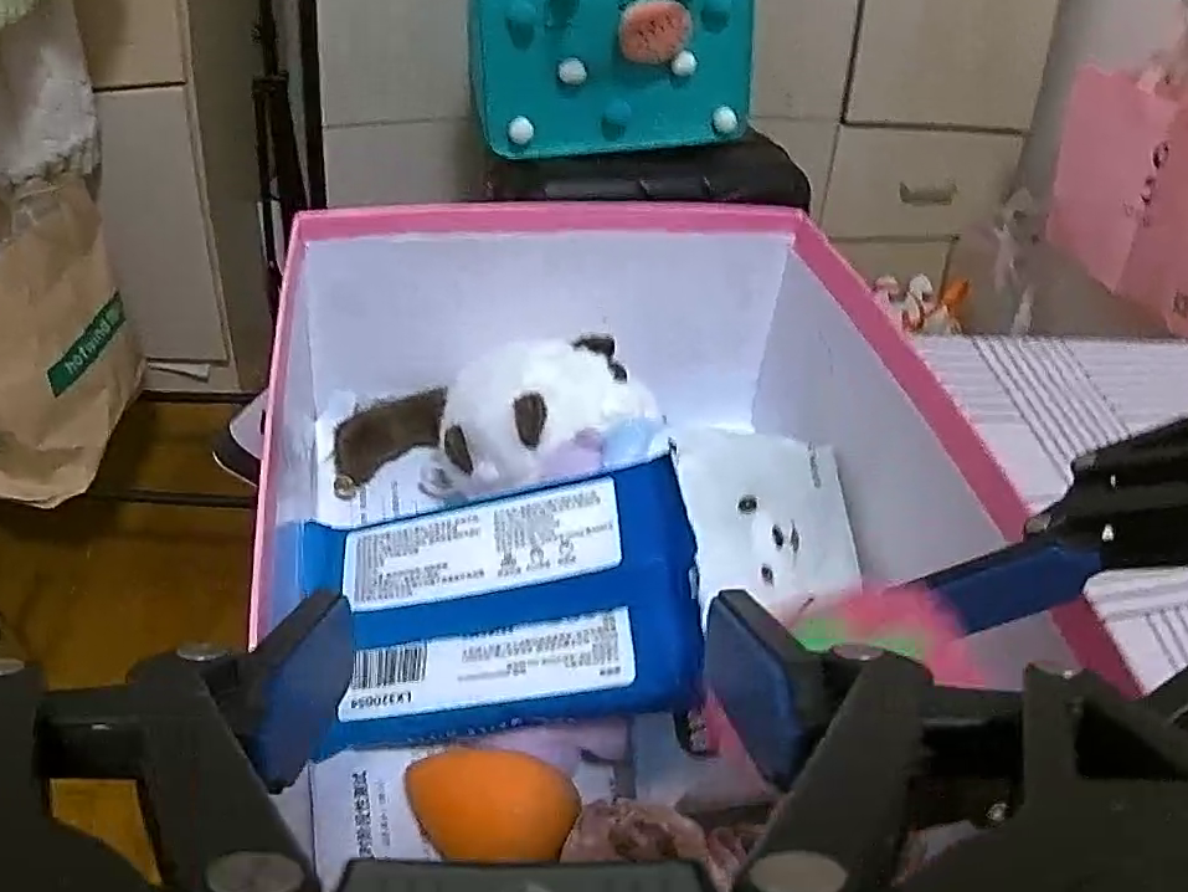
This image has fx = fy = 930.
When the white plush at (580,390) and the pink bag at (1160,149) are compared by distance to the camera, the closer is the white plush.
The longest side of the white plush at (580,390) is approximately 2.8 in.
